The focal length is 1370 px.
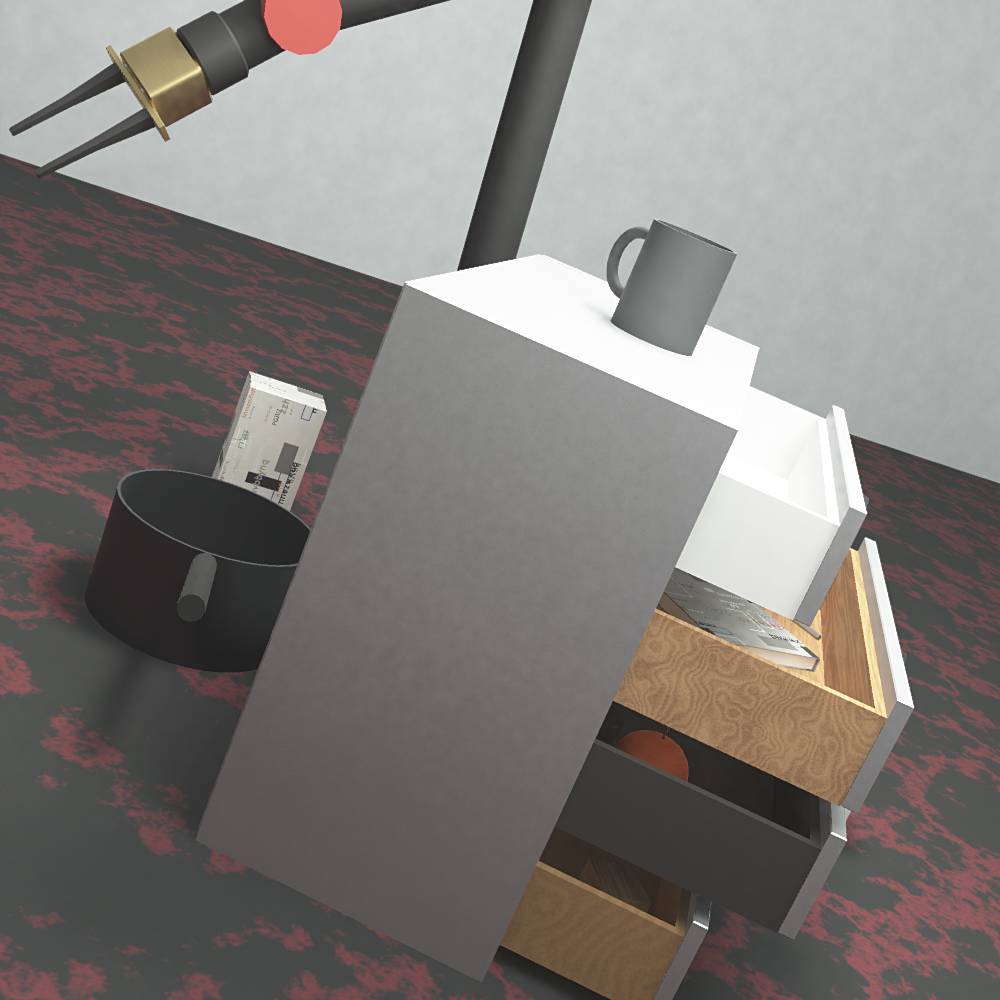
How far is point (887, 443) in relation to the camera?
4.39m

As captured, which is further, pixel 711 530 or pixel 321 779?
pixel 321 779

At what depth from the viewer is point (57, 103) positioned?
1.31 m

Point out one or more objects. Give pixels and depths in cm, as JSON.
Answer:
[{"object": "mug", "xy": [668, 285], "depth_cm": 107.9}, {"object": "pot", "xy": [162, 563], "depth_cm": 122.8}]

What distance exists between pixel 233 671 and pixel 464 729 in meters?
0.40

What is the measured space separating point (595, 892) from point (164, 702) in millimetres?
421

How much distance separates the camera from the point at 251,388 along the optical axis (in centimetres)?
160.0

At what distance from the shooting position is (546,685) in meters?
0.94

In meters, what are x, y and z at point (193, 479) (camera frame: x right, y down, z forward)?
(-0.311, -0.021, 1.394)

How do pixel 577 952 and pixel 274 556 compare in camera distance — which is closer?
pixel 577 952

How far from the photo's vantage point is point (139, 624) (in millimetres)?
1248

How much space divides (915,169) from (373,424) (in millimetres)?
3470

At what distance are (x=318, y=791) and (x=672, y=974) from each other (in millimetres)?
287

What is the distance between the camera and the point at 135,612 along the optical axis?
1247mm

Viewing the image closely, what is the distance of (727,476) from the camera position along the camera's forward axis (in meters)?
0.91

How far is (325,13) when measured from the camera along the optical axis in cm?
131.4

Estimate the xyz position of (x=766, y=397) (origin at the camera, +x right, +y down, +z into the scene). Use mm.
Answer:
(260, -100, 1340)
